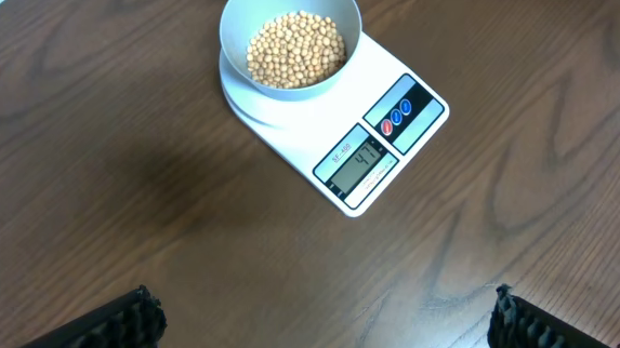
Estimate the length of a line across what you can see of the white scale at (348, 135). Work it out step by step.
Actual span ≈ 15.3 cm
Edge pixels: (276, 150), (374, 41)
Span in the image = √((374 − 276)² + (150 − 41)²) = 147 px
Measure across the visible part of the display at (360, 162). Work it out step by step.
Actual span ≈ 5.2 cm
Edge pixels: (337, 187), (374, 148)
Span in the image = √((374 − 337)² + (187 − 148)²) = 54 px
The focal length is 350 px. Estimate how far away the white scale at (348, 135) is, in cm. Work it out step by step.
Depth = focal length × actual span / span in the image = 350 × 15.3 / 147 = 36.4 cm
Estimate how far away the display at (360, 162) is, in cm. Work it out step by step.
Depth = focal length × actual span / span in the image = 350 × 5.2 / 54 = 33.7 cm
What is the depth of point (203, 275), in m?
0.33
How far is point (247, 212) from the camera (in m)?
0.35
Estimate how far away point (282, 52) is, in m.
0.33
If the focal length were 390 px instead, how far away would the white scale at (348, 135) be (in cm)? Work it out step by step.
Depth = focal length × actual span / span in the image = 390 × 15.3 / 147 = 40.6 cm
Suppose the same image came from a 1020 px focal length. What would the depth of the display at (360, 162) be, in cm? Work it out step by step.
Depth = focal length × actual span / span in the image = 1020 × 5.2 / 54 = 98.2 cm
